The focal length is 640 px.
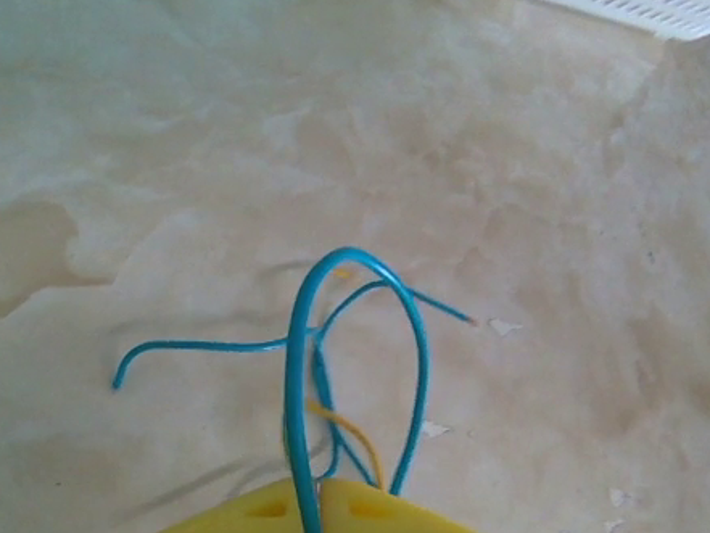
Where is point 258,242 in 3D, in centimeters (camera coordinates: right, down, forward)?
(-2.9, -0.7, 18.5)

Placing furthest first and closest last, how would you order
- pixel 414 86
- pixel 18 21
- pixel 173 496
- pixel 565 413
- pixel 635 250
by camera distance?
pixel 635 250
pixel 414 86
pixel 565 413
pixel 18 21
pixel 173 496

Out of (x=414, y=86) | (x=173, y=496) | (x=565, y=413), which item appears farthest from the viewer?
(x=414, y=86)

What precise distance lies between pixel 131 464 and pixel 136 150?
0.09 m

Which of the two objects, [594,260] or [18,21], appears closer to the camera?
[18,21]

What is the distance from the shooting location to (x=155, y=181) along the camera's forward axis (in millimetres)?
174

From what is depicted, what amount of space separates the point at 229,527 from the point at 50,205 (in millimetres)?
112

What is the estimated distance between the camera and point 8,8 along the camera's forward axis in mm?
169

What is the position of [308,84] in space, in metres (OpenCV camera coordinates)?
(-0.016, -0.063, 0.221)

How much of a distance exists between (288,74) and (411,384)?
0.11m

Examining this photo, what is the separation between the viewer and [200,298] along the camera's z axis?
0.552 ft

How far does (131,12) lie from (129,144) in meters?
0.05

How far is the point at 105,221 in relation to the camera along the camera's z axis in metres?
0.16

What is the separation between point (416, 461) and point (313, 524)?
119 mm

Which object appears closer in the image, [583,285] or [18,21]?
[18,21]

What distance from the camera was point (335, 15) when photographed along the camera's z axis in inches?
9.60

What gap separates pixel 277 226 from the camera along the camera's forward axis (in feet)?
0.63

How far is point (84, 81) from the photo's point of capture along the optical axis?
0.17m

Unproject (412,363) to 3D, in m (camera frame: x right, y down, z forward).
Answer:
(0.018, 0.030, 0.200)

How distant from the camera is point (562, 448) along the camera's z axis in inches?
8.73

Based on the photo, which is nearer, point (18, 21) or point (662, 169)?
point (18, 21)

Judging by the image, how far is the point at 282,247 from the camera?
0.19 metres

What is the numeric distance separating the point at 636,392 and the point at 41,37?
244 millimetres
